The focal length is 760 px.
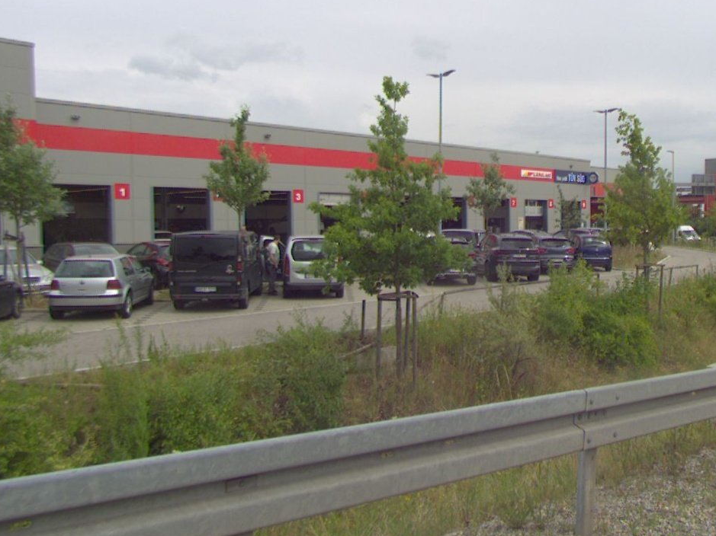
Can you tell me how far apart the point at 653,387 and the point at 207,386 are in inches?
423

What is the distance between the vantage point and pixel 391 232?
14.1m

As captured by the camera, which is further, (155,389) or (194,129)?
(194,129)

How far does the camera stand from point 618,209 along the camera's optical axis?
68.0 ft

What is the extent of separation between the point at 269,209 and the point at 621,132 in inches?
1389

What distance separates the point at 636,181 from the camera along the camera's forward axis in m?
20.9

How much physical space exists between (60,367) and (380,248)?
17.5 feet

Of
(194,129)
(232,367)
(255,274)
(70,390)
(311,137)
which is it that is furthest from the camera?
(311,137)

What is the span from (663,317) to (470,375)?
8421 millimetres

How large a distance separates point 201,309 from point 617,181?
11.9 meters

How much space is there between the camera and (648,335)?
1798cm

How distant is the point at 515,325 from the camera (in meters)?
16.3

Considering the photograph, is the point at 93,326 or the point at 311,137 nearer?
the point at 93,326

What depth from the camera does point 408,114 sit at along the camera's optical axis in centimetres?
1472

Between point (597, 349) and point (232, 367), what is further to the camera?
point (597, 349)

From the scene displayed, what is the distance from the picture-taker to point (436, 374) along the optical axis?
15247 mm

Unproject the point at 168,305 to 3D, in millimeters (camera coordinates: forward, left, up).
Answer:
(20897, 4894, -942)

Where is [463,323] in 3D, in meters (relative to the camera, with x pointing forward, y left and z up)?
(16.82, -2.40, -1.19)

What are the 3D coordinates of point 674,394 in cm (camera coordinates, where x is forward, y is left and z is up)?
(1592, -695, -269)

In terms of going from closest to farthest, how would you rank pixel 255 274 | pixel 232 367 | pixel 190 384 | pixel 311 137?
1. pixel 190 384
2. pixel 232 367
3. pixel 255 274
4. pixel 311 137

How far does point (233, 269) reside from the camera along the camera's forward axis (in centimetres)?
1968

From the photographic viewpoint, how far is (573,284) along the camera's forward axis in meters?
18.6

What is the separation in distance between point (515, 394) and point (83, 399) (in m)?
8.46
